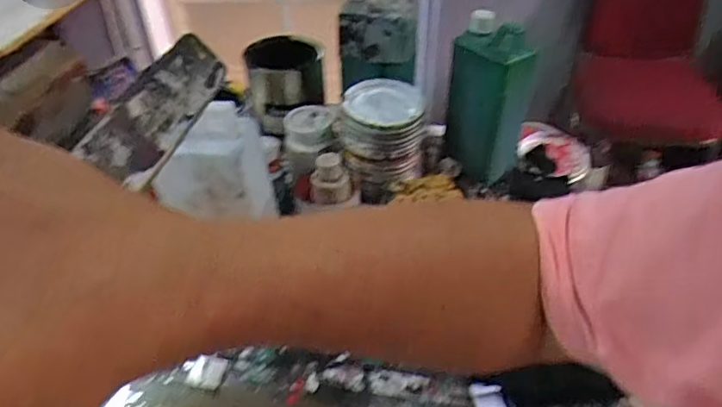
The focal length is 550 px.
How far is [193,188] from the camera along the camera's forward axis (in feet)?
1.66

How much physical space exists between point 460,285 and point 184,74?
0.574ft

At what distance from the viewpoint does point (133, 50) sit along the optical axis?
6.630 feet

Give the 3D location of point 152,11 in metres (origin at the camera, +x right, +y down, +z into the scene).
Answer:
(-0.788, -0.723, 2.060)

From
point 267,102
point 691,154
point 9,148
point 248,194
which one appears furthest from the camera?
point 691,154

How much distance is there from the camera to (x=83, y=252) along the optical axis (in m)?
0.15

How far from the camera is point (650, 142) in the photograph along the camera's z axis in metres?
1.83

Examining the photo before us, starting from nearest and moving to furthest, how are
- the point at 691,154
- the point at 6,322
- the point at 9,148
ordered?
the point at 6,322, the point at 9,148, the point at 691,154

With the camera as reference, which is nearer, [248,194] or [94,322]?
[94,322]

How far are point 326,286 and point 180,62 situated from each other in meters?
0.13

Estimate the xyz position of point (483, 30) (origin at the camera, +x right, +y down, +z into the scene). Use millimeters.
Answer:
(155, -219, 692)

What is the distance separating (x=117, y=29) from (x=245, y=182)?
171.0cm

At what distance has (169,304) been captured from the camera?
164mm

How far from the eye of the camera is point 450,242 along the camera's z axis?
279mm

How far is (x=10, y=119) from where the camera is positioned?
197mm

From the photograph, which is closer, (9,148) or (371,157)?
(9,148)

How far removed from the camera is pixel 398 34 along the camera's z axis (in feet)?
2.28

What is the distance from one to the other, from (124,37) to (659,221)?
206.5 centimetres

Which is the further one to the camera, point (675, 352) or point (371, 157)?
point (371, 157)

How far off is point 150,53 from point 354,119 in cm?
172.2

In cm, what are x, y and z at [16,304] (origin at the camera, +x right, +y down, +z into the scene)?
(-8.6, 2.5, 13.6)

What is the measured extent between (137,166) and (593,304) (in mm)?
225

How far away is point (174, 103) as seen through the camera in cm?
26.0
